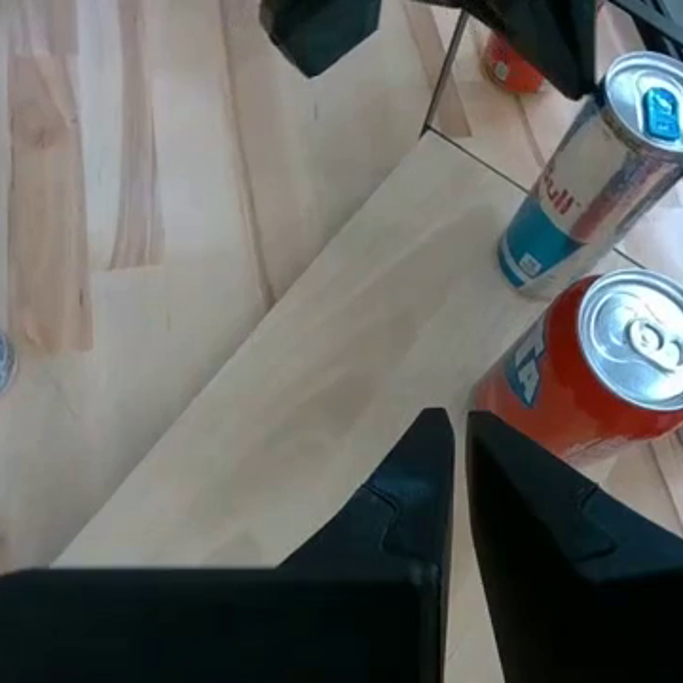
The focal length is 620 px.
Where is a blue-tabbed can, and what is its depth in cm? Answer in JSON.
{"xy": [646, 129], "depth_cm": 24.3}
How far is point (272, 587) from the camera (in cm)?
3.5
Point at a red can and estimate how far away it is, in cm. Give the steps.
Position in the image: (602, 376)
Opposite edges: (545, 315), (668, 431)
Apparent span = √((668 - 545)² + (431 - 315)²) = 169 px
Physical span ≈ 5.9 cm
Distance = focal length × physical span / apparent span = 620 × 5.9 / 169 = 21.6 cm
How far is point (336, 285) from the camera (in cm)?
34.0
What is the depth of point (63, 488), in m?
0.32
